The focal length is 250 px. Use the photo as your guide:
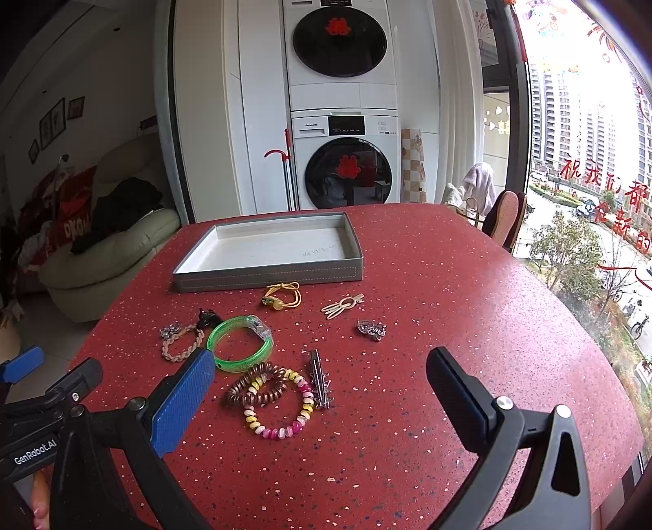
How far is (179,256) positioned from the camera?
48.7 cm

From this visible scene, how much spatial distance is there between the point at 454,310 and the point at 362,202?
1218mm

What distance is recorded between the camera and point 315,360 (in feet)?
0.760

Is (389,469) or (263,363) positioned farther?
(263,363)

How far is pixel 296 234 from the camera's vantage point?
1.677ft

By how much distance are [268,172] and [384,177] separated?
0.669 m

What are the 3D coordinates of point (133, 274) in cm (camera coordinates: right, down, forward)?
(-83.6, -2.2, 90.5)

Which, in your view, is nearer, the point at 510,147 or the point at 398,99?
the point at 510,147

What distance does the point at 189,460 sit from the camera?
14.9 cm

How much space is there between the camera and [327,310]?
30.6 cm

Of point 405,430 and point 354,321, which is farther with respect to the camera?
point 354,321

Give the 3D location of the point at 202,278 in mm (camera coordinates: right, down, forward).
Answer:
(-173, 0, 345)

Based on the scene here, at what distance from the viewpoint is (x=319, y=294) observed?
33.8 centimetres

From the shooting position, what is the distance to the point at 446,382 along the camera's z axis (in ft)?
0.275

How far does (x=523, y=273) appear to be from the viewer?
13.17 inches

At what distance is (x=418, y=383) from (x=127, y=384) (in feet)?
1.044

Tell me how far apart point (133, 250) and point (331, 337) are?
1.010 meters
